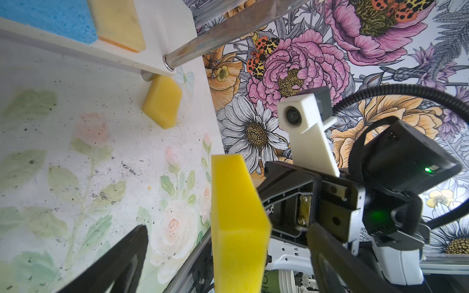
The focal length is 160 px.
Input: If x were measured leftward from the right edge, which of the rough yellow sponge at (160,107) and the image centre would have the higher x, the centre or the object?
Output: the object
Input: If y grows downward from the top of the photo, does the rough yellow sponge at (160,107) have a smaller y than the pale yellow sponge at (114,13)?
Output: no
Input: Which side edge, left or right, could the pale yellow sponge at (114,13) reach only after the longer sideways trip?
Output: right
